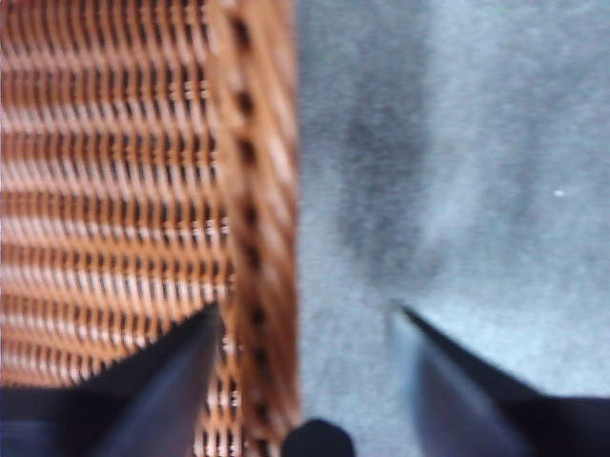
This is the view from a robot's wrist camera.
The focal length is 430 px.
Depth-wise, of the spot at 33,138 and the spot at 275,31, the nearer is the spot at 275,31.
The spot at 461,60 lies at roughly 12.8 centimeters from the camera.
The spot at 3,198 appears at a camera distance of 17.1 centimeters.
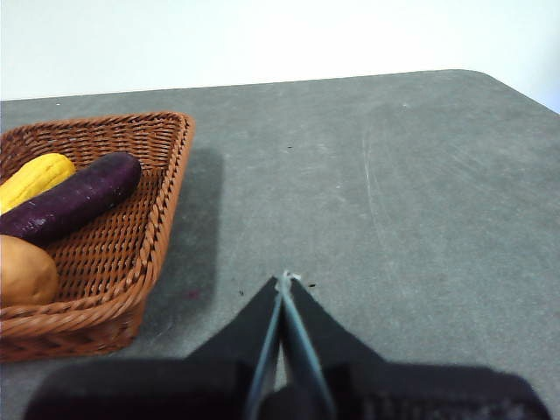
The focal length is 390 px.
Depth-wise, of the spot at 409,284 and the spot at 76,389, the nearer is the spot at 76,389.
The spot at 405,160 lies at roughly 45.7 centimeters from the camera.
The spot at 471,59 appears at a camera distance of 73.3 centimeters.
